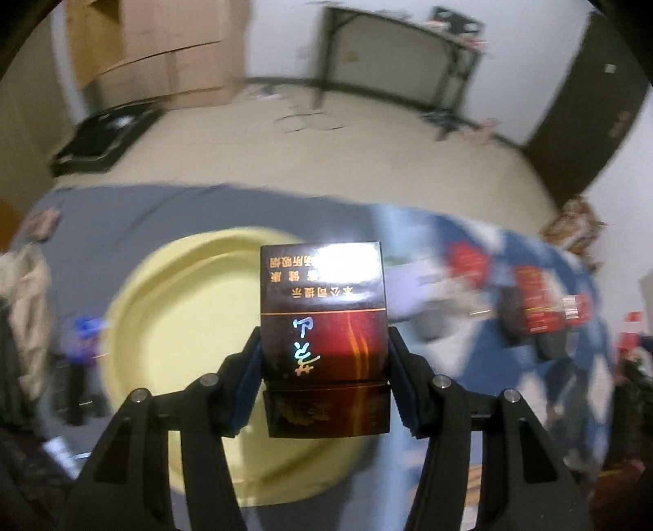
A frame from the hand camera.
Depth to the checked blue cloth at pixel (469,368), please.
265 mm
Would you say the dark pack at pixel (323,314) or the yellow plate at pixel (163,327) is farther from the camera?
the yellow plate
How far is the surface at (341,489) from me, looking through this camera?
197 mm
